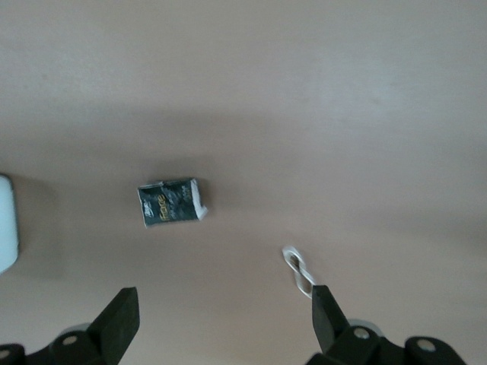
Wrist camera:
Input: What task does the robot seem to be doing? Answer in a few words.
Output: Possibly picking up small items
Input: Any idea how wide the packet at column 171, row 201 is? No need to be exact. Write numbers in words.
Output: Fifty-four millimetres
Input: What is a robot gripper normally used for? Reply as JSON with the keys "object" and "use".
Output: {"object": "robot gripper", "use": "grasping and moving things"}
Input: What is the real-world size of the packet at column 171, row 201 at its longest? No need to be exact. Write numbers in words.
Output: Seventy-seven millimetres
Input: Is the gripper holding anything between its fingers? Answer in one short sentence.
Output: No, the gripper is open with nothing held between its fingers.
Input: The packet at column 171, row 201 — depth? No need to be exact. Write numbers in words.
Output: Three hundred seventy-four millimetres
